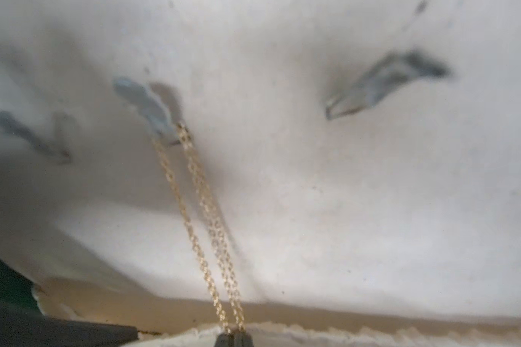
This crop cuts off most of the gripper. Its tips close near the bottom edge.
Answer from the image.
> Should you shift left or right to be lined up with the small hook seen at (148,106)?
left
